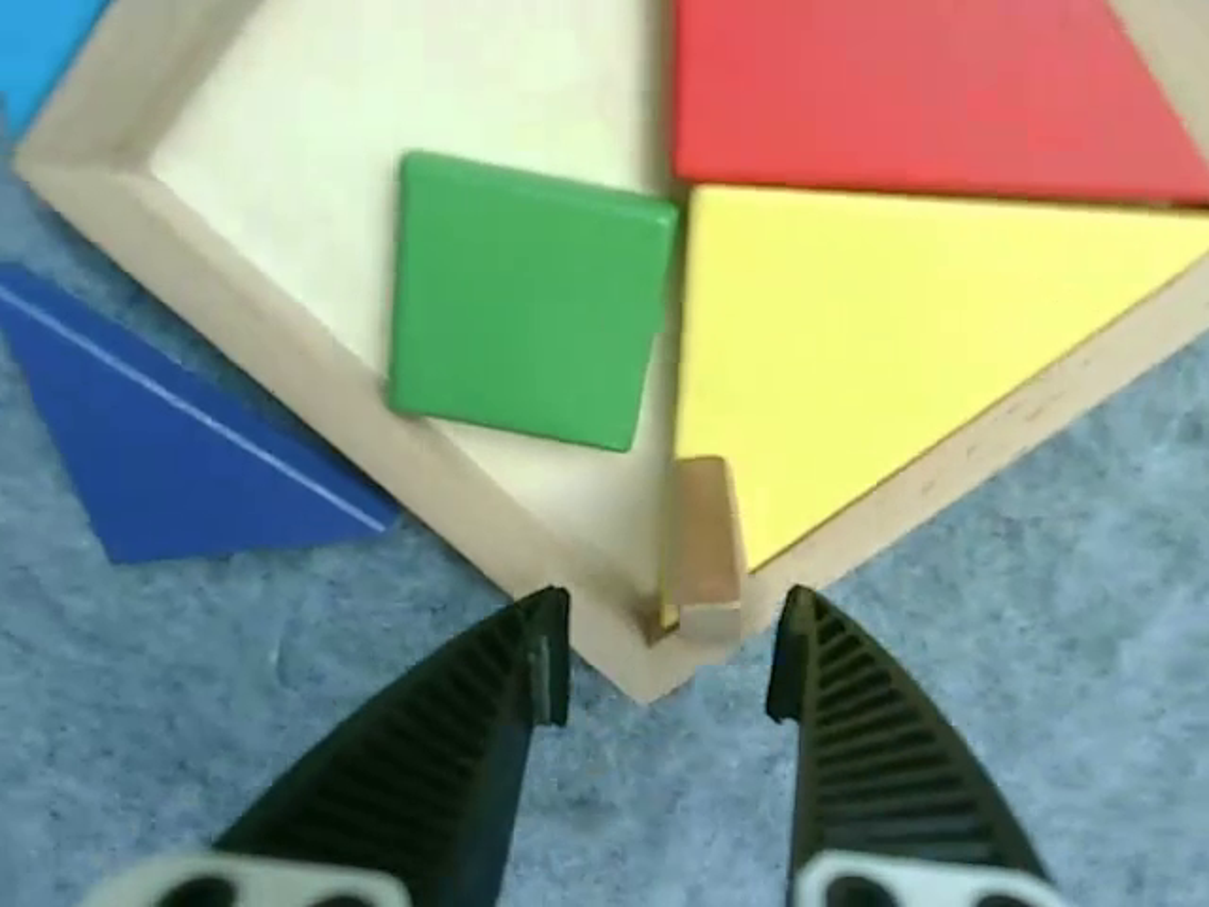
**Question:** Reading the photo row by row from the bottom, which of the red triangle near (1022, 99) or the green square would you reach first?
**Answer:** the green square

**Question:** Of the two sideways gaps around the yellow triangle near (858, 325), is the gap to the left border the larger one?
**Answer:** yes

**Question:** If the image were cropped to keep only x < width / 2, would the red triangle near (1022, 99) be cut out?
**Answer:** yes

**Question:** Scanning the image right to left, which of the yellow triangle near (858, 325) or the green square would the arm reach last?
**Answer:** the green square

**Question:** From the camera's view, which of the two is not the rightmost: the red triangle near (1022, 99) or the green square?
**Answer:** the green square

